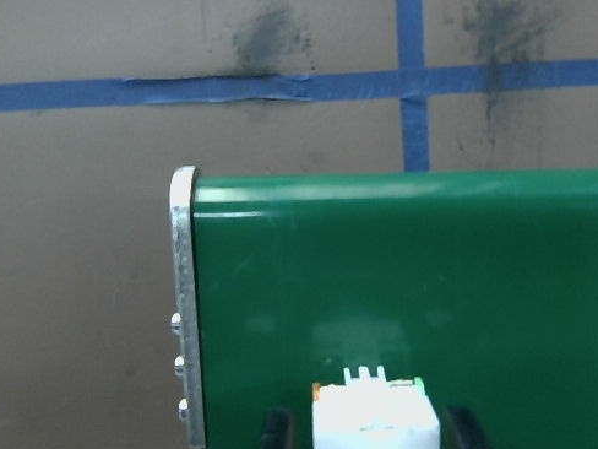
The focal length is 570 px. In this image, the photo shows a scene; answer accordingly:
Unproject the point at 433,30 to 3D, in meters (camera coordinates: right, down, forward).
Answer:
(0.051, -0.074, 0.214)

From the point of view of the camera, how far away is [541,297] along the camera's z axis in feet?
0.52

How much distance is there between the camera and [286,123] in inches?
8.74

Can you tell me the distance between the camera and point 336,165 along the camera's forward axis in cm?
22.4

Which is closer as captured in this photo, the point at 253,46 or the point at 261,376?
the point at 261,376

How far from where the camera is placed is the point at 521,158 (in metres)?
0.22

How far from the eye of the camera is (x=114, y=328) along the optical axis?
23.9cm

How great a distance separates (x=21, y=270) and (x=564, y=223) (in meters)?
0.20

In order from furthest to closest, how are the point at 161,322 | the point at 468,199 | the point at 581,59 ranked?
the point at 161,322
the point at 581,59
the point at 468,199

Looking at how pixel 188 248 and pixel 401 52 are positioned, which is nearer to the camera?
pixel 188 248

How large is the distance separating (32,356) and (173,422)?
0.07 meters

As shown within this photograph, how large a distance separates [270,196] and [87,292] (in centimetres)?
11.7

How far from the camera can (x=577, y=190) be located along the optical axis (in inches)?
6.11

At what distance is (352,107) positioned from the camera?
0.22 meters

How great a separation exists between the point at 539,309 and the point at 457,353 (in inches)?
1.05

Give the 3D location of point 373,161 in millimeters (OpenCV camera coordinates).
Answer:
(29, -25, 223)

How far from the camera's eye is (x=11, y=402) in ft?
0.81

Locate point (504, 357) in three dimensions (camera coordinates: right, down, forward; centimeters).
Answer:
(6.0, 3.9, 16.2)

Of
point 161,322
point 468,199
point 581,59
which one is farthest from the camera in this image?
point 161,322

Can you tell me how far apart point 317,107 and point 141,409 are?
147 millimetres

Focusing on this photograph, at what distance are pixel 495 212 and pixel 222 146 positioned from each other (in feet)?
0.37

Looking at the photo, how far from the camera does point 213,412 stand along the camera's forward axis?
0.554 ft
